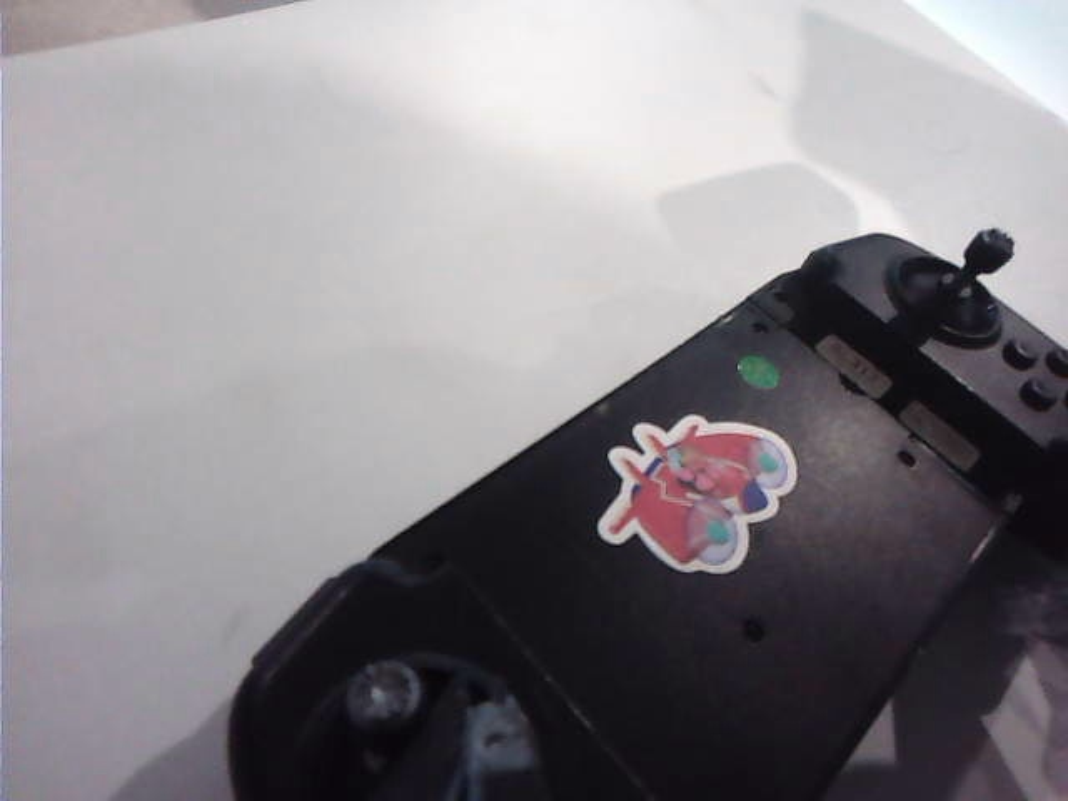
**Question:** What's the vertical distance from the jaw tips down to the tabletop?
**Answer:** 6cm

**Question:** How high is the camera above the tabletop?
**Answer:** 15cm

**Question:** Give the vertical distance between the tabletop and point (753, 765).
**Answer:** 3cm

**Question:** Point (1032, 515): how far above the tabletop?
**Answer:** 3cm

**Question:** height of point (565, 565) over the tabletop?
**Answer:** 3cm

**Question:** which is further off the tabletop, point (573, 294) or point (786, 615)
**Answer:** Point (786, 615)

